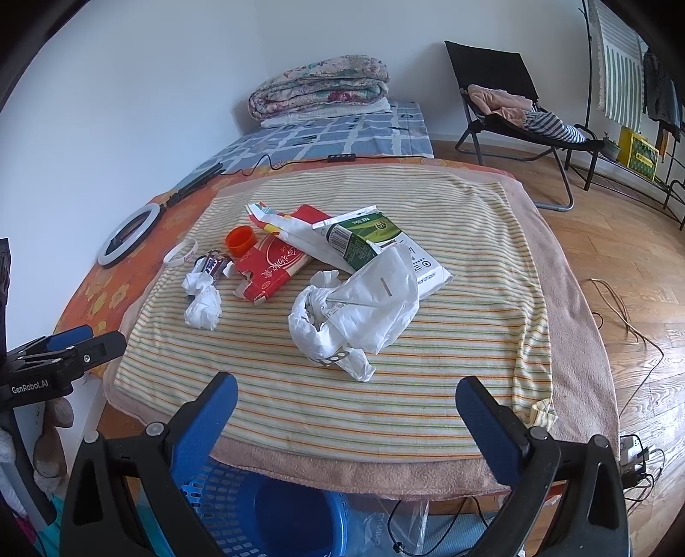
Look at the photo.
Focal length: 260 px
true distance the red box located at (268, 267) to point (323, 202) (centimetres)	17.8
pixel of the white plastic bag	(364, 312)
